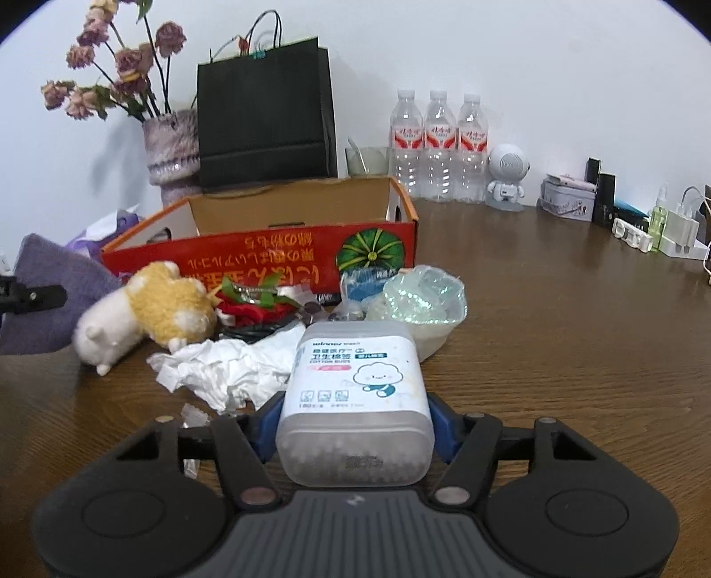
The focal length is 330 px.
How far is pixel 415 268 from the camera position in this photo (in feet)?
0.722

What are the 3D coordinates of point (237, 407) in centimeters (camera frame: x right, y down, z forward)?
(-7.0, 5.1, 18.2)

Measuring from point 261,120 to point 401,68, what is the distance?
0.293m

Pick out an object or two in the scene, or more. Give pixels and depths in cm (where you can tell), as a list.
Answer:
- red box [267, 262]: 28.1 cm
- clear plastic bag [422, 298]
- white cotton bud box [356, 391]: 11.0 cm

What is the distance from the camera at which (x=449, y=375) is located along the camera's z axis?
21.3 centimetres

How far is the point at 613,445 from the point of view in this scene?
148mm

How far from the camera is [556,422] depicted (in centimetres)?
8.2

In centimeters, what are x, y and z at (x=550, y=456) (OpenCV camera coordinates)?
(4.7, 3.3, 6.5)

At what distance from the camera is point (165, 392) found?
0.206 m

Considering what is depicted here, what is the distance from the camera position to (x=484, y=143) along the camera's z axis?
0.527 meters

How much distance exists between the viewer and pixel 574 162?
0.556m

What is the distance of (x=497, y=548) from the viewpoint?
41 mm

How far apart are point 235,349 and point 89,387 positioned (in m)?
0.153

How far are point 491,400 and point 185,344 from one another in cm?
21.6

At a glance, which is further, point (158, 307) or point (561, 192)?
point (561, 192)

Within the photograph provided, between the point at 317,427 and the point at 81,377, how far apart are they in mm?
263

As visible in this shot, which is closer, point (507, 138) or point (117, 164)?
point (507, 138)

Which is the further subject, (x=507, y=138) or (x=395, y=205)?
(x=507, y=138)
